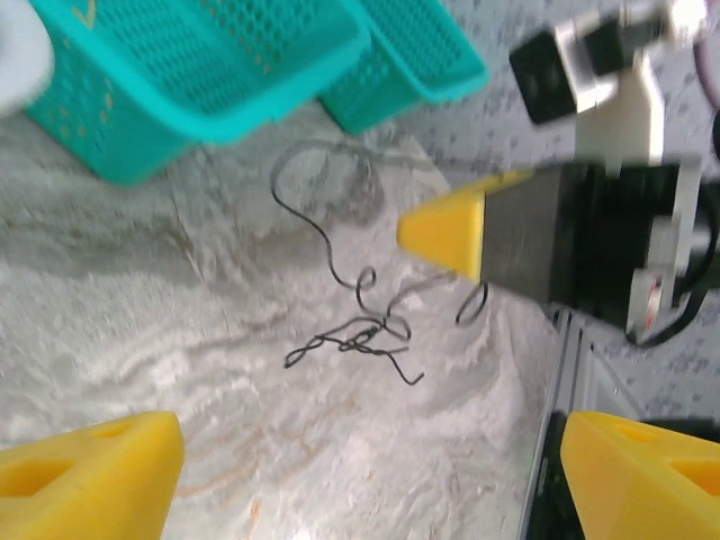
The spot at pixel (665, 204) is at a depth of 16.1 cm.
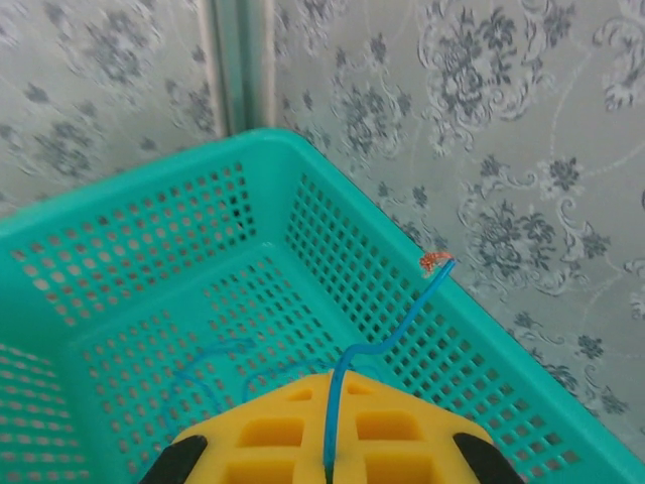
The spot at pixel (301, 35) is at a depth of 26.3 cm.
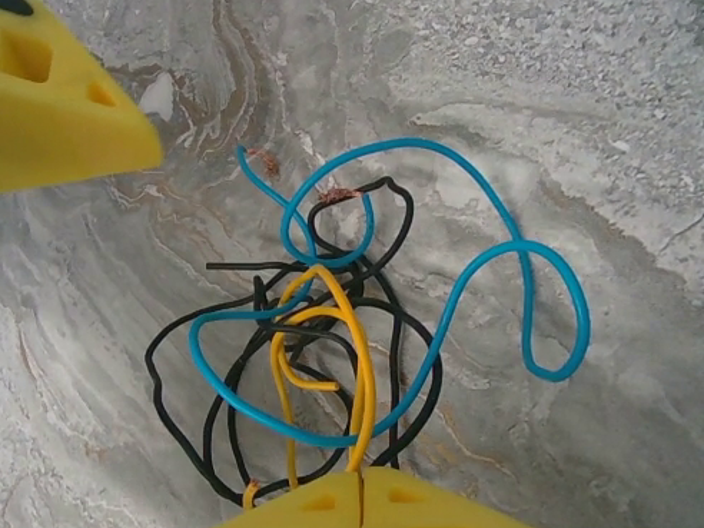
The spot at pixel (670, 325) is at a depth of 10.6 cm.
